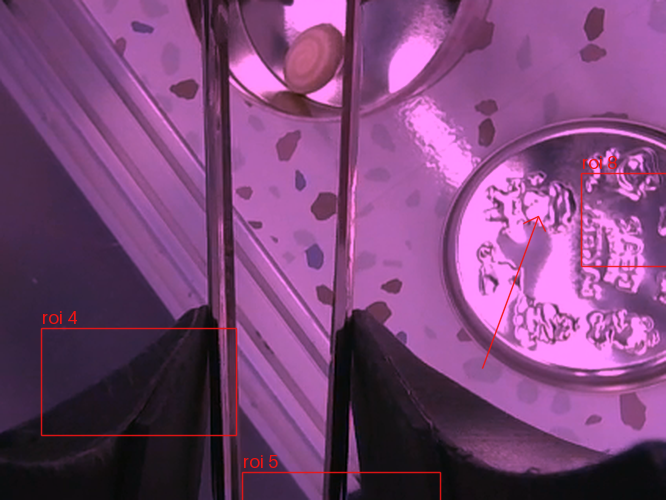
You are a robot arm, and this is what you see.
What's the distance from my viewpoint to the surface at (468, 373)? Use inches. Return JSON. {"result_in": 14.1}
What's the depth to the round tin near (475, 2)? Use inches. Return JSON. {"result_in": 11.1}
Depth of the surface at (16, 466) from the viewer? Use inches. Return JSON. {"result_in": 1.6}
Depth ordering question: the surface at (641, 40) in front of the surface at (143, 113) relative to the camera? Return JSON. {"result": true}
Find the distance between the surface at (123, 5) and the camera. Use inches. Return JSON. {"result_in": 14.4}
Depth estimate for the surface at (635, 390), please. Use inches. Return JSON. {"result_in": 12.5}
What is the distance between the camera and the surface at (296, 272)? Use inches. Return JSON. {"result_in": 14.9}
